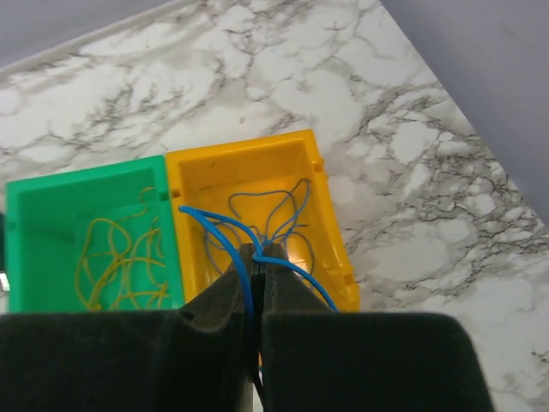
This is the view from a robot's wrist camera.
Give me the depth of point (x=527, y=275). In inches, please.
12.9 in
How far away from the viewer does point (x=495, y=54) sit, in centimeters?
33.3 cm
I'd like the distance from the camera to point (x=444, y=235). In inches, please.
13.2 in
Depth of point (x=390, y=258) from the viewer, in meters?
0.327 m
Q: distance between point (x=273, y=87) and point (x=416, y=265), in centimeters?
23.9 cm
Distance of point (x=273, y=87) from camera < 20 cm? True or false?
false
